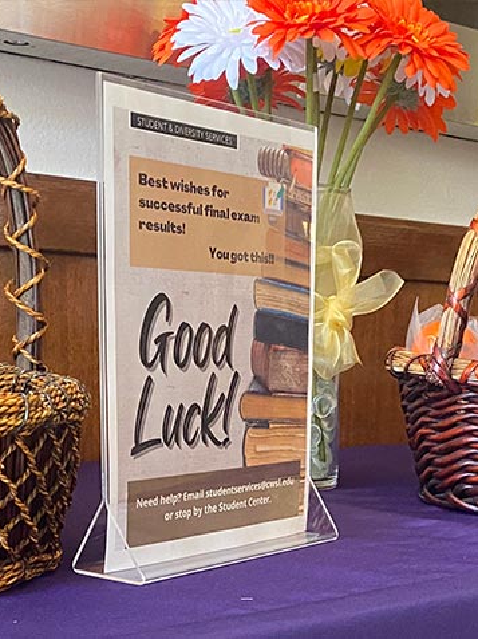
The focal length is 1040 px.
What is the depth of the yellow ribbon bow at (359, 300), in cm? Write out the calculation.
Edge pixels: (343, 240), (343, 372)
Physical size ~ 10.1 cm
Apparent size = 372 - 240 = 132 px
Depth = focal length * physical size / apparent size = 1040 * 10.1 / 132 = 79.6 cm
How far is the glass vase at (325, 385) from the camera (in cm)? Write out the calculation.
Edge pixels: (337, 188), (331, 489)
Physical size ~ 23.8 cm
Apparent size = sqrt((337 - 331)**2 + (489 - 188)**2) = 301 px
Depth = focal length * physical size / apparent size = 1040 * 23.8 / 301 = 82.2 cm
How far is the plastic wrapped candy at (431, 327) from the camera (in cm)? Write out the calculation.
Edge pixels: (406, 339), (476, 339)
Physical size ~ 5.5 cm
Apparent size = 476 - 406 = 70 px
Depth = focal length * physical size / apparent size = 1040 * 5.5 / 70 = 81.7 cm
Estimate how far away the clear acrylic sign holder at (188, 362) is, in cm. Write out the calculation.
Edge pixels: (169, 89), (140, 584)
Physical size ~ 26.3 cm
Apparent size = sqrt((169 - 140)**2 + (584 - 89)**2) = 496 px
Depth = focal length * physical size / apparent size = 1040 * 26.3 / 496 = 55.1 cm
